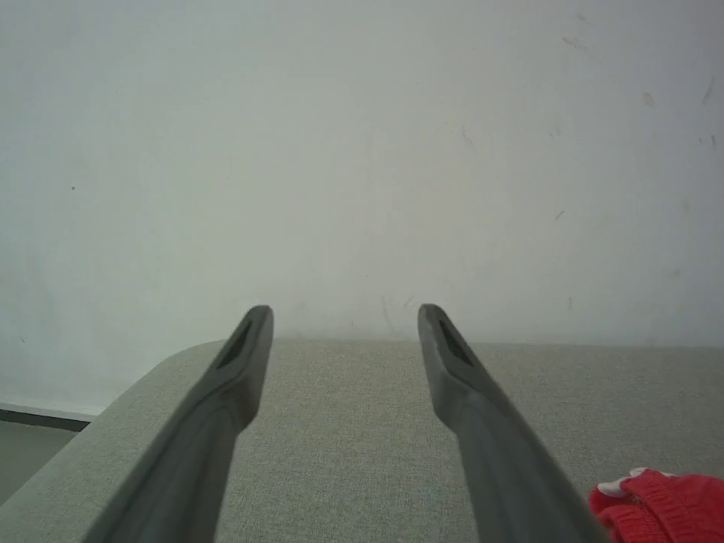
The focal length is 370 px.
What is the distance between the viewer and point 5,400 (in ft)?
2.965

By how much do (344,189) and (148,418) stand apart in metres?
0.357

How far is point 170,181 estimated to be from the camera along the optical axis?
554mm

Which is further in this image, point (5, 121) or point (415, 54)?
point (5, 121)

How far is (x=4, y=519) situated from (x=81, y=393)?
63.2 centimetres

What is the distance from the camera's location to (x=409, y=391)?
0.366 meters

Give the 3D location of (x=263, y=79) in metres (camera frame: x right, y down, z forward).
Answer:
(-0.128, -0.249, 0.469)

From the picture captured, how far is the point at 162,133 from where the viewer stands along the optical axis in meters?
0.524

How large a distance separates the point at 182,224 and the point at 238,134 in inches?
7.10

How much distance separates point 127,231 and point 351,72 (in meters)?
0.449

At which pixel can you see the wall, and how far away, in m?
(361,151), 0.486 m

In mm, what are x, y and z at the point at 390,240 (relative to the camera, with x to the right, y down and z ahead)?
(40, -46, 536)

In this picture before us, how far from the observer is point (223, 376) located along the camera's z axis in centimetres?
7.9

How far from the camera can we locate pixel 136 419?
385 mm

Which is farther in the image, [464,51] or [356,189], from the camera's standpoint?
[356,189]

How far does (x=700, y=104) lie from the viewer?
395mm

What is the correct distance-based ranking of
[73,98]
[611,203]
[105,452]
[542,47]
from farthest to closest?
[73,98] > [611,203] > [542,47] > [105,452]

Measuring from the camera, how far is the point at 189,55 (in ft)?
1.548
